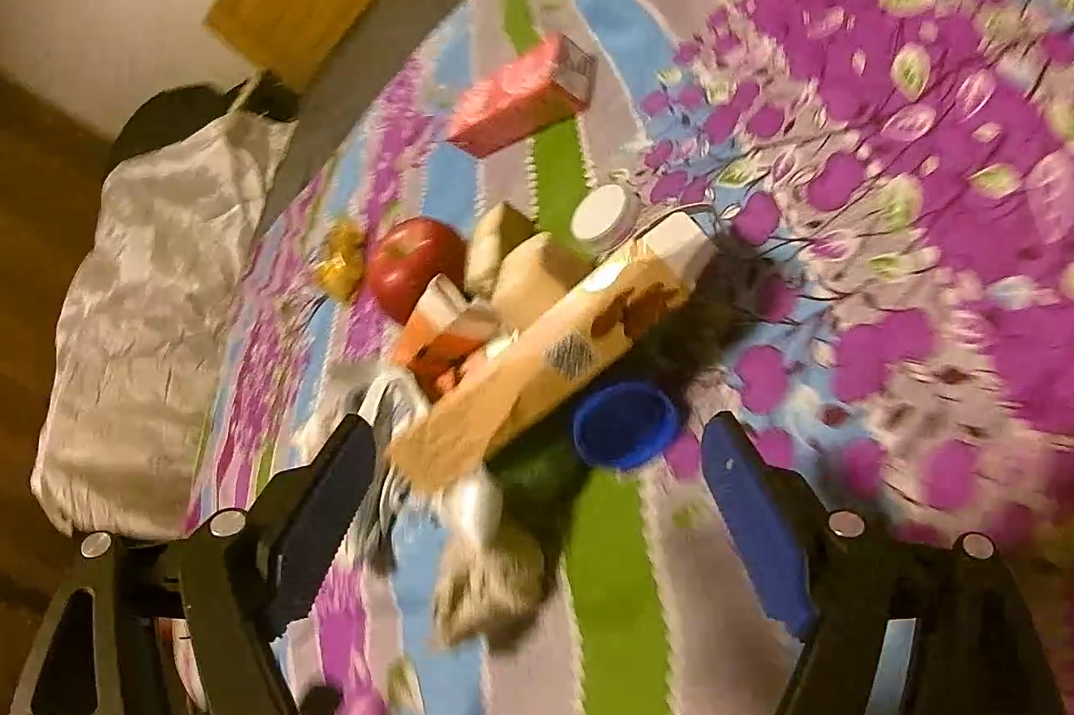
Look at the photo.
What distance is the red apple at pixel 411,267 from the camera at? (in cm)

33 cm.

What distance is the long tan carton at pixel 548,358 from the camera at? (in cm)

17 cm.

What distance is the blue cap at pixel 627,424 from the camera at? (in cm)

19 cm.

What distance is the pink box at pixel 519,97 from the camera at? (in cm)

36 cm.

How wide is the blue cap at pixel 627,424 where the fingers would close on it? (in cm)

4 cm.

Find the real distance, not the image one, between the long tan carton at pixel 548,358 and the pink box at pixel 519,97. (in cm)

25 cm.

